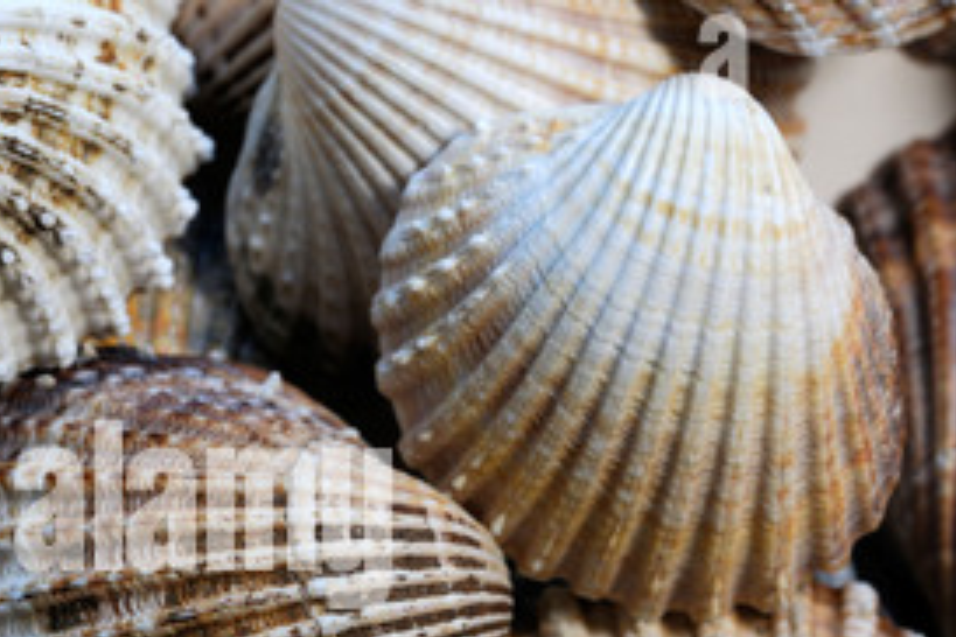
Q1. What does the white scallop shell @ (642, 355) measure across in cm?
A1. 3.4 cm

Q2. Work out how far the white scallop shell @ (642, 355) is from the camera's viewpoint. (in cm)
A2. 16.2 cm

